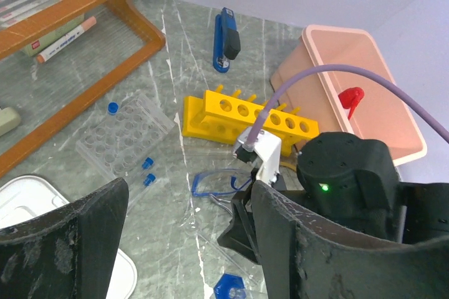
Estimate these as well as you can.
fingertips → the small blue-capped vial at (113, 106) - 24 centimeters
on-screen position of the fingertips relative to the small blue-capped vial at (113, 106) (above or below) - below
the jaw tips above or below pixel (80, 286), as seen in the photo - above
